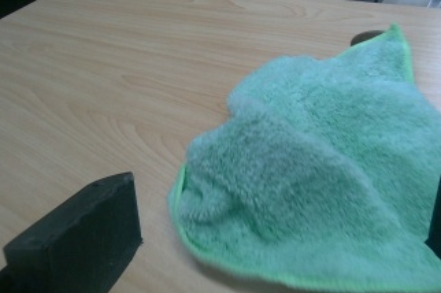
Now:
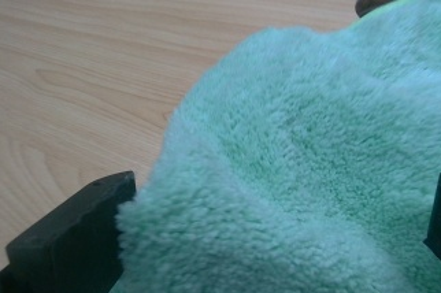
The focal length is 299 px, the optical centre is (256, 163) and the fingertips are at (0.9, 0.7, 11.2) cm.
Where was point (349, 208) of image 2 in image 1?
[339, 148]
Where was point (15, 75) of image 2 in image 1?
[107, 79]
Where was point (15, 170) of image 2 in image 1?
[115, 135]
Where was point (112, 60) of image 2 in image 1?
[178, 71]
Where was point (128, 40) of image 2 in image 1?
[188, 58]
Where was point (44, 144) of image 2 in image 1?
[134, 120]
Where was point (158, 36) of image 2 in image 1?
[210, 56]
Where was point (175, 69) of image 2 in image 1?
[224, 77]
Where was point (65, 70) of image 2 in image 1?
[143, 76]
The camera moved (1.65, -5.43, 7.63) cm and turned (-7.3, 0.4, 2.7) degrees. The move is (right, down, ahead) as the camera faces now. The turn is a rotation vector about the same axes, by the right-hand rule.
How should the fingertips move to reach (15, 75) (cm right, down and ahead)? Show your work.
Same point in image 1: (107, 79)
Lens distortion: small
With the camera's turn undone = (107, 79) rotated by (7.3, -0.4, -2.7) degrees = (93, 43)
Parallax in x = 93 - 15 = 78 px
Pixels from centre = 93 - 256 = -163 px
Depth = (focal length * move right - pixels from centre * move ahead) / parallax = (299 * 1.65 - (-163) * 7.63) / 78 = (493.35 - (-1243.69)) / 78 = 1737.04 / 78 = 22.3 cm
Right of the camera ≈ -18.2 cm
Down from the camera ≈ -6.6 cm
Offset = (right, down, depth) - fingertips = (-18.2, -6.6, 22.3) - (0.9, 0.7, 11.2) = (-19.1, -7.3, 11.1) cm
Would the fingertips close on that exact spot? no
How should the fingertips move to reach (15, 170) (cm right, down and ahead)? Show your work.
Same point in image 1: (115, 135)
Lens distortion: small
With the camera's turn undone = (115, 135) rotated by (7.3, -0.4, -2.7) degrees = (108, 103)
Parallax in x = 108 - 15 = 93 px
Pixels from centre = 108 - 256 = -148 px
Depth = (focal length * move right - pixels from centre * move ahead) / parallax = (299 * 1.65 - (-148) * 7.63) / 93 = (493.35 - (-1129.24)) / 93 = 1622.59 / 93 = 17.4 cm
Right of the camera ≈ -14.2 cm
Down from the camera ≈ 0.4 cm
Offset = (right, down, depth) - fingertips = (-14.2, 0.4, 17.4) - (0.9, 0.7, 11.2) = (-15.1, -0.3, 6.2) cm
Would the fingertips close on that exact spot? no
